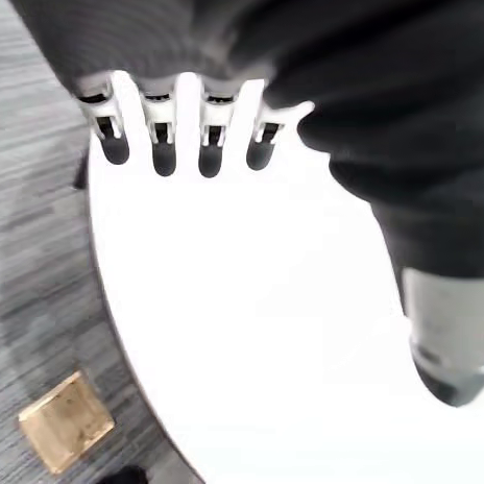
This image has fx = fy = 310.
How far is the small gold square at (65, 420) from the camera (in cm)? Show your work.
True span ≈ 11.3 cm
Opposite edges: (46, 393), (87, 450)
Apparent span = √((87 - 46)² + (450 - 393)²) = 70 px
Depth = focal length · true span / apparent span = 310 · 11.3 / 70 = 50.0 cm
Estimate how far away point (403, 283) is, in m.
0.086
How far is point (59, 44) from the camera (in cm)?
7.3
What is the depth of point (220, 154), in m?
0.164
